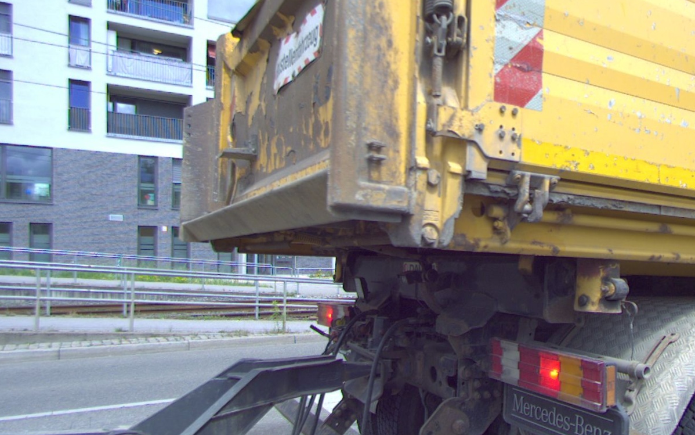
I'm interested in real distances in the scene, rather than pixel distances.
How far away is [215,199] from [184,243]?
294 millimetres

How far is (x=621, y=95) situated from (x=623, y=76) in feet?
0.30

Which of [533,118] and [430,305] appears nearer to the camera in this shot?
[533,118]

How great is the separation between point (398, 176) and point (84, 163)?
3107 centimetres

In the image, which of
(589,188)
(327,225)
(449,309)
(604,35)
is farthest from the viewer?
(449,309)

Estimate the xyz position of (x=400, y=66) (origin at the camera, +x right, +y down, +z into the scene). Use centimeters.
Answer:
(11, -29, 115)

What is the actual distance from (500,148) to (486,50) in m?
0.24

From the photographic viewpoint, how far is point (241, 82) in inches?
135

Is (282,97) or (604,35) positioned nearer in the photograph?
(604,35)

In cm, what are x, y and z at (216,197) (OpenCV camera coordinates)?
(-74, -10, 349)

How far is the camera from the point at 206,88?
11.2ft

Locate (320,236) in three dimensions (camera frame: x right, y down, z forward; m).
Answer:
(-0.05, 0.04, 1.20)

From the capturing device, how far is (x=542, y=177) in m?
1.45

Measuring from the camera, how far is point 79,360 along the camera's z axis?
825cm

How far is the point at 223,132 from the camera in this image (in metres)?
3.37

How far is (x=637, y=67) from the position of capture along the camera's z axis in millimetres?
1355

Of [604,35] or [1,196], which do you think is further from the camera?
[1,196]

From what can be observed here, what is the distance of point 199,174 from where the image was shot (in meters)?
3.49

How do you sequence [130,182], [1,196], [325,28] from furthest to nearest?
[130,182] > [1,196] > [325,28]

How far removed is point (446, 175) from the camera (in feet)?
4.70

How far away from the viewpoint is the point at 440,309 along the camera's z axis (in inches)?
88.2

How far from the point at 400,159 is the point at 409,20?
378 millimetres

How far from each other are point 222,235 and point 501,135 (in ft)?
4.60
